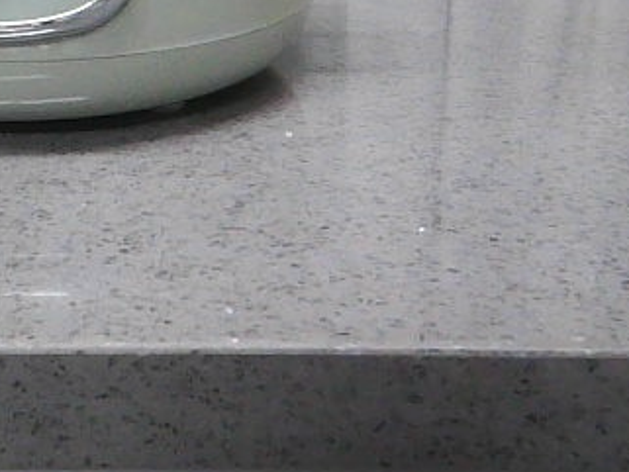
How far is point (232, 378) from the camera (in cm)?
25.4
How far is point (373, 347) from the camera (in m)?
0.25
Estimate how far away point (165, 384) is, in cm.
25.4
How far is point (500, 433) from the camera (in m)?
0.26
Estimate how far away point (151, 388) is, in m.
0.26
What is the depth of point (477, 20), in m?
0.85
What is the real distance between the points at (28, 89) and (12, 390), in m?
0.14
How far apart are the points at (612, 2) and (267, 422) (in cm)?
71.3
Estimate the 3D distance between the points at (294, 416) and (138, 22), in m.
0.17
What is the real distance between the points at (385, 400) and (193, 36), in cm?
17.3
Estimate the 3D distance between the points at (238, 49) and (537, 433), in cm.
19.7
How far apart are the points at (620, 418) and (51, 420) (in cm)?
15.2
